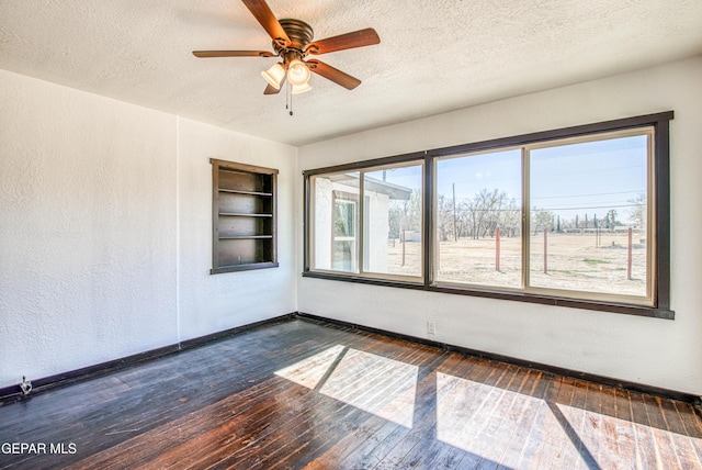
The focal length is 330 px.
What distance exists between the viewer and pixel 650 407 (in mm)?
2479

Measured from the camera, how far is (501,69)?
2697 mm

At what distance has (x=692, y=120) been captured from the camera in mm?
2541

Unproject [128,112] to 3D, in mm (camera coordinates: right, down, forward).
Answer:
(-2251, -1239, 3359)

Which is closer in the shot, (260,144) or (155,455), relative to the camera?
(155,455)

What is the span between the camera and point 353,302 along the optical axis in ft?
14.8

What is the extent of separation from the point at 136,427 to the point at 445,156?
3695mm

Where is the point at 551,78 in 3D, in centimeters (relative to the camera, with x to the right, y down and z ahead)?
(173, -135, 286)

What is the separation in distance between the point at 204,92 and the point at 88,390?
2.79 metres

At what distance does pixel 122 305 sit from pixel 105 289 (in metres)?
0.23

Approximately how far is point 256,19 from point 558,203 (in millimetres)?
2951

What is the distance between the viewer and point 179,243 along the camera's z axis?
379cm

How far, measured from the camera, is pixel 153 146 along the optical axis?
11.7 ft

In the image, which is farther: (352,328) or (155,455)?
(352,328)

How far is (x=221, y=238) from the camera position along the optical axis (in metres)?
4.22

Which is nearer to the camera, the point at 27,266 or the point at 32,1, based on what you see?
the point at 32,1

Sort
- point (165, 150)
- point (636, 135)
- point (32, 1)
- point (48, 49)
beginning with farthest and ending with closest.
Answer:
point (165, 150)
point (636, 135)
point (48, 49)
point (32, 1)

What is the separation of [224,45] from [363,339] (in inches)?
130

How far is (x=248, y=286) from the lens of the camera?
4.52 metres

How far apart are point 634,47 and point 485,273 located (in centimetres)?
220

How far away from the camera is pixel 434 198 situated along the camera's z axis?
3.88 metres

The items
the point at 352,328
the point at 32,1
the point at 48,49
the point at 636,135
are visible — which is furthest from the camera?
the point at 352,328

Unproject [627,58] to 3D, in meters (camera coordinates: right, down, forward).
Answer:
(2.11, -1.34, 2.53)
